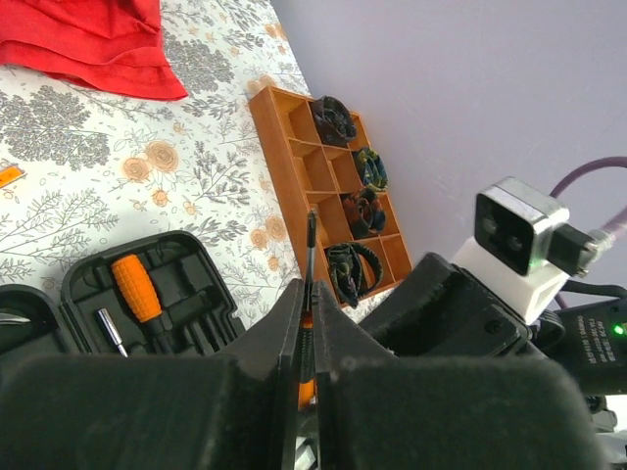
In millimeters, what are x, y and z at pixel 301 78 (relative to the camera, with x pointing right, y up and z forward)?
(-28, 315, 739)

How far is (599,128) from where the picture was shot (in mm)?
568

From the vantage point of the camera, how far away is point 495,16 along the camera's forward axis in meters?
0.604

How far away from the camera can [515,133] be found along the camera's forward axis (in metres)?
0.629

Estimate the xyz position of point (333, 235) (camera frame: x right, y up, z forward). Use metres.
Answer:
(0.028, 0.008, 0.612)

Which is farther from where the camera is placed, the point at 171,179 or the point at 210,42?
the point at 210,42

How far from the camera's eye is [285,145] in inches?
21.91

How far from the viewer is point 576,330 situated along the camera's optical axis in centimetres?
23.2

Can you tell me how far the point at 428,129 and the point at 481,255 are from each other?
1.782ft

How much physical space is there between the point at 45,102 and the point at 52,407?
17.31 inches

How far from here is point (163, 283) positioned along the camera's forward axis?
1.226ft

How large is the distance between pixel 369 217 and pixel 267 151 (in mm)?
195

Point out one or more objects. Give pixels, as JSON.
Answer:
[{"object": "thin shaft", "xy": [312, 240]}]

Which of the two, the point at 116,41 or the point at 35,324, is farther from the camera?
the point at 116,41

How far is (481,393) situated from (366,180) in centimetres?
66.6

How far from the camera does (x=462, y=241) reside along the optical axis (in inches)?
28.30

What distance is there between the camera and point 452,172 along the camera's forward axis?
0.700 m

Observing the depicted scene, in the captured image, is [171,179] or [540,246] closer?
[540,246]
